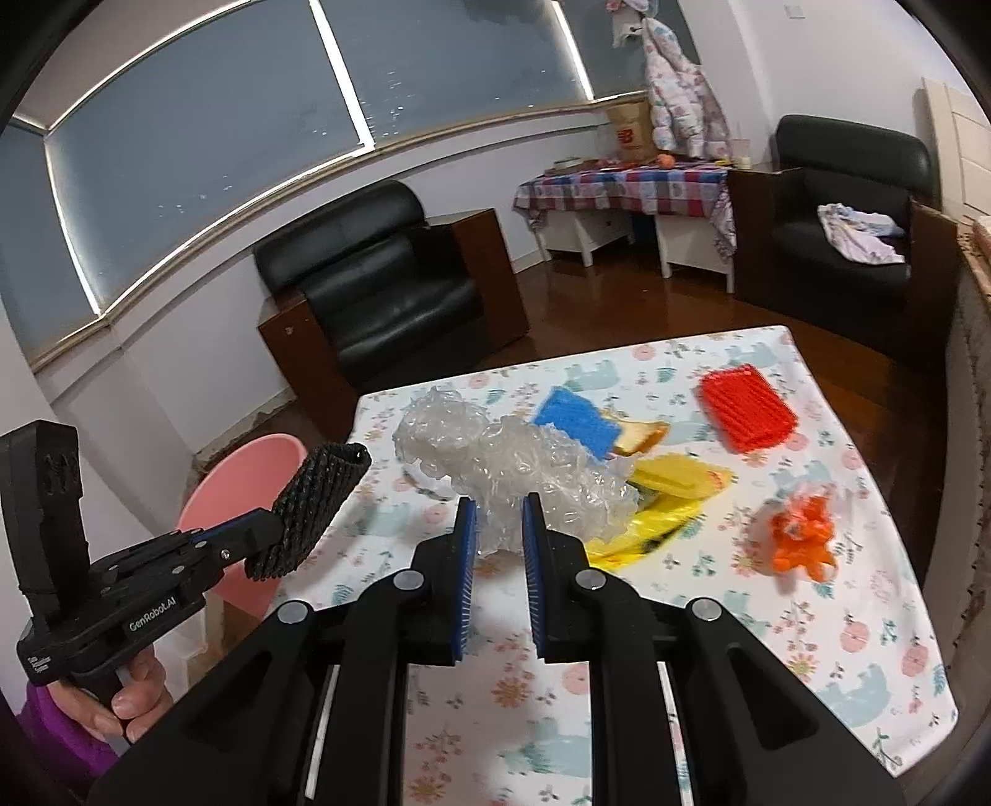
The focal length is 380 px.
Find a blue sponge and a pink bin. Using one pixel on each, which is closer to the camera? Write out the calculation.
Blue sponge: at (565, 410), depth: about 24.9 cm
Pink bin: at (249, 480), depth: about 44.4 cm
Comparison: 24.9 < 44.4
Answer: blue sponge
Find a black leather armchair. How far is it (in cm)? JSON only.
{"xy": [383, 295], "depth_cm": 144.4}
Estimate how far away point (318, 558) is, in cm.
30.3
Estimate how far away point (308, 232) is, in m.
1.409
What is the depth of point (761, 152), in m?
1.176
